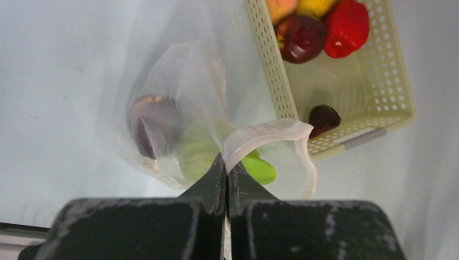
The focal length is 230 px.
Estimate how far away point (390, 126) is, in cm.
36.7
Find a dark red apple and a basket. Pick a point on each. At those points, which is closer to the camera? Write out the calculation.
Dark red apple: at (300, 31), depth ~ 34.4 cm
Basket: at (358, 83), depth ~ 44.5 cm
Depths: 34.4 < 44.5
Closer to the camera: dark red apple
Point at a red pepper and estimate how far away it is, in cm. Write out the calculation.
Location: (346, 23)
Opposite edges: (328, 28), (369, 29)
Apparent size = sqrt((369 - 328)**2 + (29 - 28)**2) = 41 px
Real size ~ 6.8 cm
Distance = focal length * real size / apparent size = 230 * 6.8 / 41 = 38.1 cm
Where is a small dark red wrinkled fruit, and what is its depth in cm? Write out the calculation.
Location: (324, 116)
Opposite edges: (315, 106), (326, 131)
Apparent size = sqrt((326 - 315)**2 + (131 - 106)**2) = 27 px
Real size ~ 4.6 cm
Distance = focal length * real size / apparent size = 230 * 4.6 / 27 = 39.2 cm
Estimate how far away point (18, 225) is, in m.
0.324
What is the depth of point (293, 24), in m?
0.346
